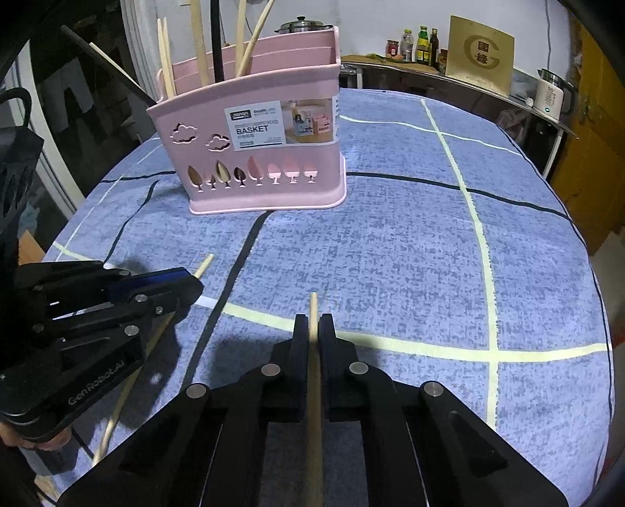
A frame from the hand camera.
**Depth reading at the surface at (466, 307)? Tell me briefly.**
Close to 12.2 centimetres.

**Looking at this photo, what's the depth of the surface at (372, 253)? Tell me briefly.**
About 15.3 centimetres.

**If I'm looking through this camera, how far away is the surface at (375, 341)? Tell me briefly.**
11.9 centimetres or so.

